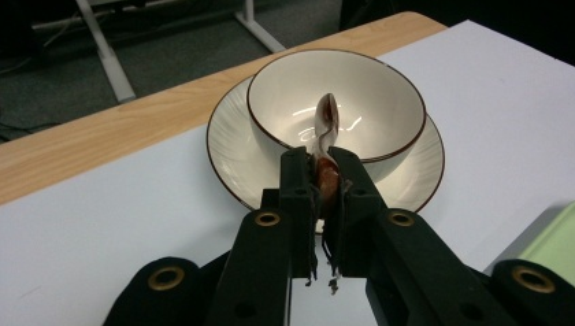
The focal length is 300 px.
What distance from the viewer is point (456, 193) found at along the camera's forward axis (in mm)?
236

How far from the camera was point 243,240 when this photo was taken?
0.066 meters

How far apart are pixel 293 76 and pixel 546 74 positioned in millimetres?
339

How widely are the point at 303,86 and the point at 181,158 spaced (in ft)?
0.379

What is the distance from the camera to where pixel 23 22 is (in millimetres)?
1106

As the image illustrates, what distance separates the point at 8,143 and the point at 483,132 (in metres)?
0.450

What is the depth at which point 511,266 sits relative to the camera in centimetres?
6.0

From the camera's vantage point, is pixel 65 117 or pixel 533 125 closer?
pixel 533 125

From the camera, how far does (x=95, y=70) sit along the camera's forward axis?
1.384 meters

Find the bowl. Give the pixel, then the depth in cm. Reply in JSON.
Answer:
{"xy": [381, 95], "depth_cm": 22.1}

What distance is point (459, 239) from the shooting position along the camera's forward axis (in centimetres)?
21.1

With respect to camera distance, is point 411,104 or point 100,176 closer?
point 411,104

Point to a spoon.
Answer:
[327,118]

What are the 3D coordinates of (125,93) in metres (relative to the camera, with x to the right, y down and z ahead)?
(-0.676, -0.289, 1.236)

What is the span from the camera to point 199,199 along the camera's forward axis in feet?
0.731

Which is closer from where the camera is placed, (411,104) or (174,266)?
(174,266)

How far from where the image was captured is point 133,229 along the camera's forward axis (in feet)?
0.673

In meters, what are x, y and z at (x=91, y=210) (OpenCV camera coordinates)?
(-0.141, 0.034, 0.213)

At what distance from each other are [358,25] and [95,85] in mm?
1210
